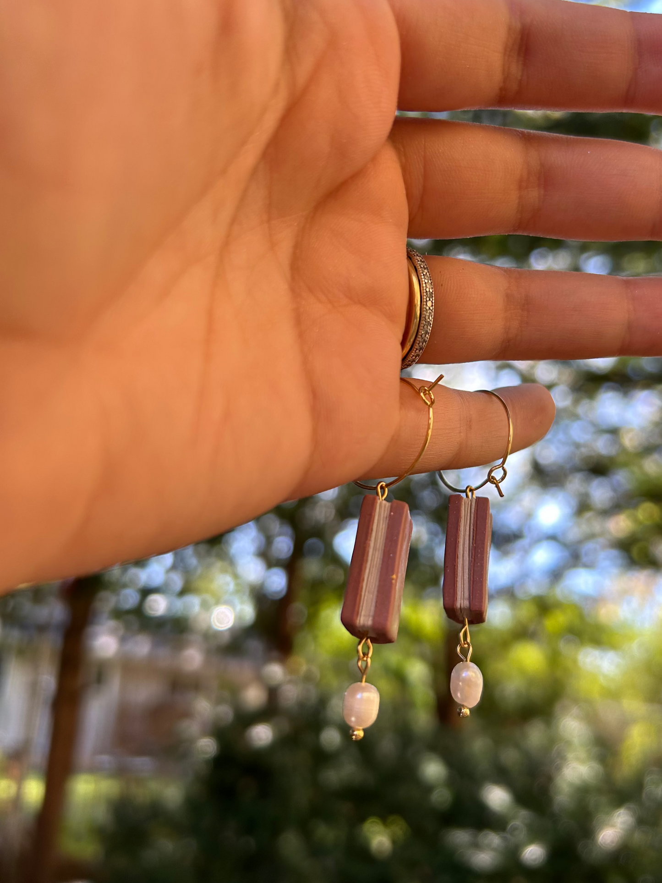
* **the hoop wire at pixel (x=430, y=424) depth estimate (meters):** 0.196
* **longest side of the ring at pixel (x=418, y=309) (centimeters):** 1.9
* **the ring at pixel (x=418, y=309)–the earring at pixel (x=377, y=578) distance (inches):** 1.8
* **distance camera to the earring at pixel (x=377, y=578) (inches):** 7.3
